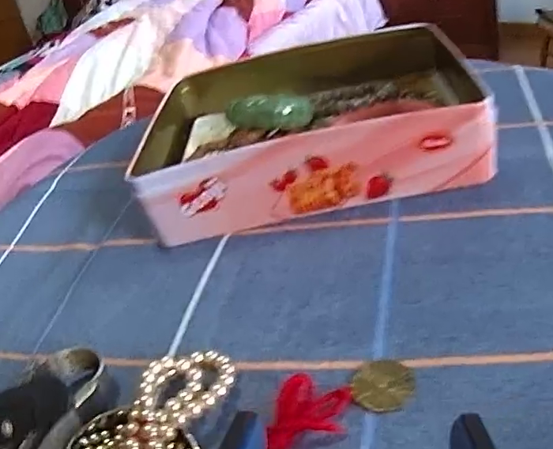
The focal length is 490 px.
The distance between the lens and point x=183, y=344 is 0.21m.
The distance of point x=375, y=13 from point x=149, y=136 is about 1.91m.
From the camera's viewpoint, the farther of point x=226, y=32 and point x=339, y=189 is point x=226, y=32.
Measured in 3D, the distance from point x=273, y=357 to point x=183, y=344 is 0.05m.
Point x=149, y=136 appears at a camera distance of 0.30m.
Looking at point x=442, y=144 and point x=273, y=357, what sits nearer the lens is point x=273, y=357.
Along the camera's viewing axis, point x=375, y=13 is 1.93m out.
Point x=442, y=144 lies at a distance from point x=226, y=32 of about 0.86m.
